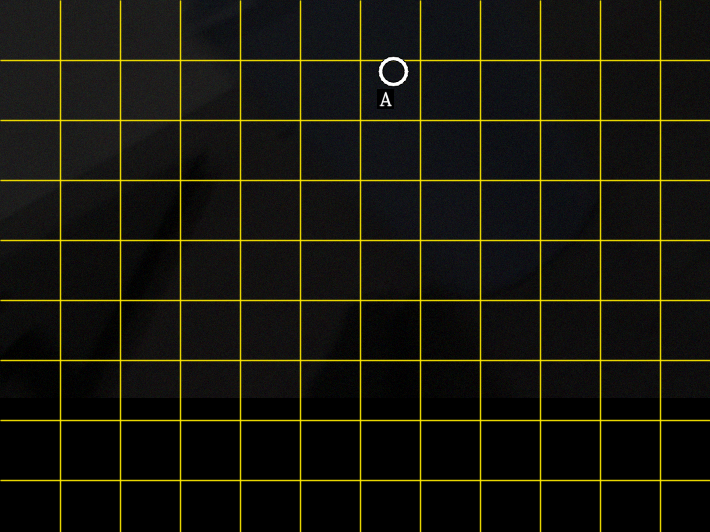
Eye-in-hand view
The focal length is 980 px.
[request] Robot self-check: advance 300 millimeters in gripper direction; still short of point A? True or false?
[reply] False.
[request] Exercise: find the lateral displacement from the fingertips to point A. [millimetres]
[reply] 3 millimeters to the left.
